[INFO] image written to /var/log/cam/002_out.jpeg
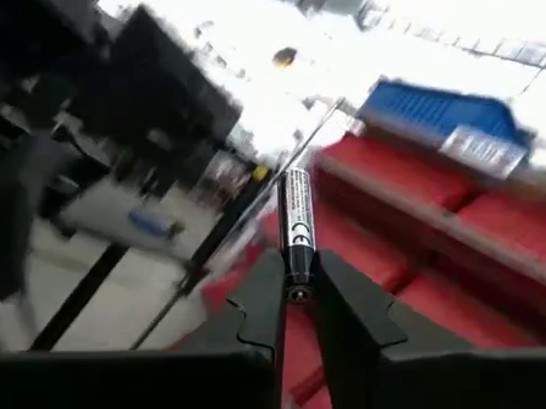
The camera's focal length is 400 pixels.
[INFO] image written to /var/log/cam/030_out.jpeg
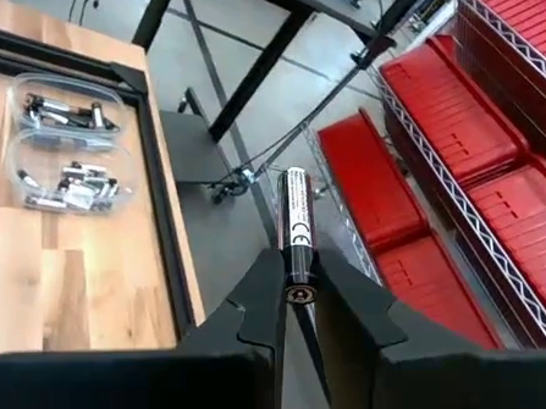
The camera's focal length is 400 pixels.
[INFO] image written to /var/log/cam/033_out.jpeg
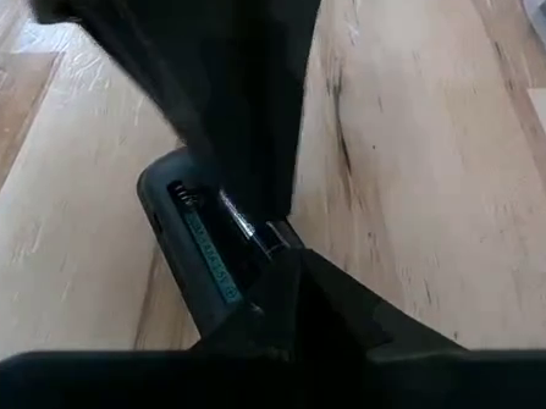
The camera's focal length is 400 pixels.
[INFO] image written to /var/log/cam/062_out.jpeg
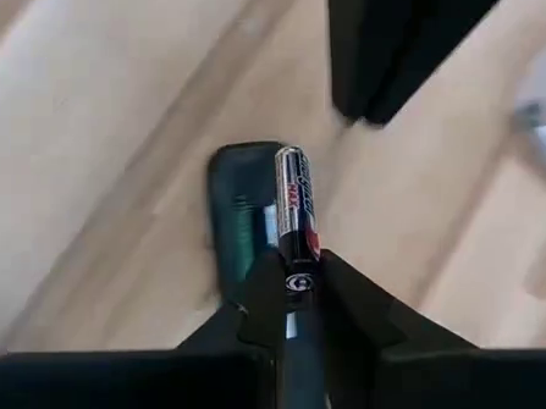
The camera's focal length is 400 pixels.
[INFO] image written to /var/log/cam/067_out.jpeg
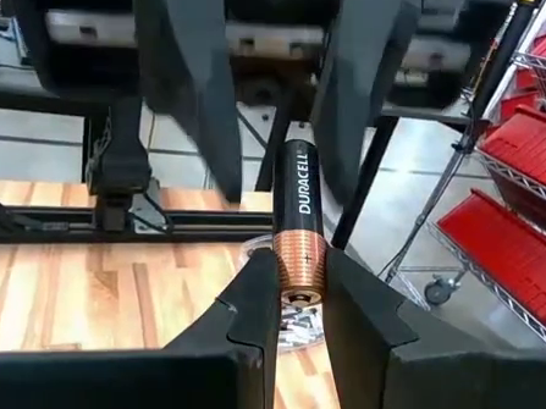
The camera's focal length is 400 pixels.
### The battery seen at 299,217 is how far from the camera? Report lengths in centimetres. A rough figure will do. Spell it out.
Ten centimetres.

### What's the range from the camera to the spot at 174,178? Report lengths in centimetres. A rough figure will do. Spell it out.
Two hundred fifty-five centimetres.

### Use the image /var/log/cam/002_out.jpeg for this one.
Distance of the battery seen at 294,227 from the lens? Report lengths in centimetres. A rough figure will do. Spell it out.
Eleven centimetres.

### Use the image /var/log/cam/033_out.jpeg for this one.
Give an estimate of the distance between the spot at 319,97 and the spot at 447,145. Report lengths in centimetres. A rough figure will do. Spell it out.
Six centimetres.

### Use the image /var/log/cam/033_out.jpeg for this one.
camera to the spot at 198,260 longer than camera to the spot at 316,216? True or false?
False.

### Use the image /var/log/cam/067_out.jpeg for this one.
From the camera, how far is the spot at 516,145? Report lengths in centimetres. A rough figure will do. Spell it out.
One hundred forty-one centimetres.

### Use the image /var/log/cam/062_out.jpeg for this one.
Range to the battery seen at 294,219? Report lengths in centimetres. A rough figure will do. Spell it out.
Nine centimetres.

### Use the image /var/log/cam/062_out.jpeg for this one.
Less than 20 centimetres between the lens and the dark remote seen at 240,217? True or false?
True.

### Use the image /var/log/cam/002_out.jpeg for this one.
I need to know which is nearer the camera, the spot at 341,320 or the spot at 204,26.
The spot at 341,320.

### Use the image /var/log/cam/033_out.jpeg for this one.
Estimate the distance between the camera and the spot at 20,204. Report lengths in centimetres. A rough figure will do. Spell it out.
Fifteen centimetres.

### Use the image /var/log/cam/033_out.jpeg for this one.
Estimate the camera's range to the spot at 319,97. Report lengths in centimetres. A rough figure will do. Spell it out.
Eighteen centimetres.

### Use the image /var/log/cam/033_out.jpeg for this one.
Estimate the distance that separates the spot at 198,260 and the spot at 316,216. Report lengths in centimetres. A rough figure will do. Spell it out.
Five centimetres.

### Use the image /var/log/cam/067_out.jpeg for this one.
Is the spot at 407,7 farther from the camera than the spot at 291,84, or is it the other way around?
The spot at 291,84.

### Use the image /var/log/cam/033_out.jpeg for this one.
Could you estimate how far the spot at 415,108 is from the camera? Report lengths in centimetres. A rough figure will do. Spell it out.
Seventeen centimetres.

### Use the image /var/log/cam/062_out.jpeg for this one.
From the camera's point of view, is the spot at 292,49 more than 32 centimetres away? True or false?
False.

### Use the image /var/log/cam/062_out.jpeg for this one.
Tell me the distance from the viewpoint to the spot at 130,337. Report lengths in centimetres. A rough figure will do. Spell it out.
Sixteen centimetres.

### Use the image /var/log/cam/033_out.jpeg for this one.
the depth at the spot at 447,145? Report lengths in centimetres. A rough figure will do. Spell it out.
Sixteen centimetres.

